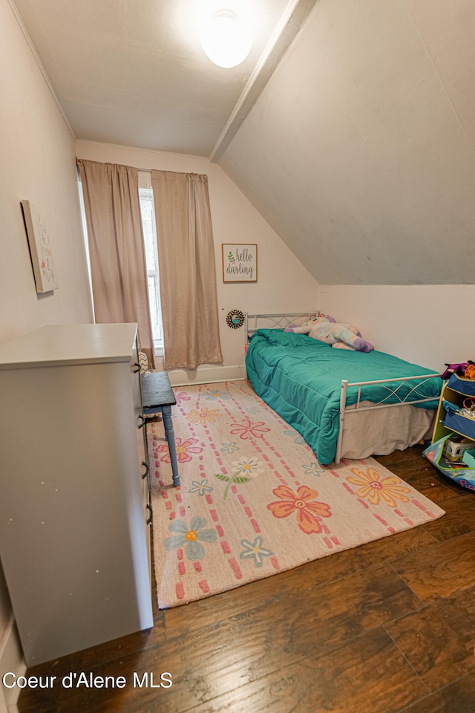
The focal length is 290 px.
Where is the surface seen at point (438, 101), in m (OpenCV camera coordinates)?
(0.98, -1.25, 1.41)

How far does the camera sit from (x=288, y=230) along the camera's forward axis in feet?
11.1

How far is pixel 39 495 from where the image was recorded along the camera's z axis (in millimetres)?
896

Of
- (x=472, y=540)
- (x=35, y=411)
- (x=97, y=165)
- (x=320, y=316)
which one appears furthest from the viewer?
(x=320, y=316)

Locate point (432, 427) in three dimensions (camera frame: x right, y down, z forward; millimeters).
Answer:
(1560, 568, 2303)

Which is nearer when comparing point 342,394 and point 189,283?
point 342,394

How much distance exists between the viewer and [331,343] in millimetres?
3385

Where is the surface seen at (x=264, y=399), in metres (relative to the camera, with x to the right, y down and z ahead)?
(0.29, 0.47, 3.09)

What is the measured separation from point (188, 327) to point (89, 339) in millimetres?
2390

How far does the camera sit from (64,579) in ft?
3.20

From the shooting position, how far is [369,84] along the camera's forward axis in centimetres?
155

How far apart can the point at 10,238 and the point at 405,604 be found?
2.24 meters

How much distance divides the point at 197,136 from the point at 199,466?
117 inches

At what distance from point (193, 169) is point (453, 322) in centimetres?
300

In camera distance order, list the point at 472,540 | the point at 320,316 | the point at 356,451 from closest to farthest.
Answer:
1. the point at 472,540
2. the point at 356,451
3. the point at 320,316

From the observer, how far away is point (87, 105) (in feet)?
7.36

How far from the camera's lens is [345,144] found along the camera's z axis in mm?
1944

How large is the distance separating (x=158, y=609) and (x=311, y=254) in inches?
136

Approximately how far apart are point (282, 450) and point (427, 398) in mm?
1164

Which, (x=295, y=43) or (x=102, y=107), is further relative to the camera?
(x=102, y=107)

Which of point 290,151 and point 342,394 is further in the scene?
point 290,151

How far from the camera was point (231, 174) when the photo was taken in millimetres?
3303

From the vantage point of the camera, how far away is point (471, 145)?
4.80 feet
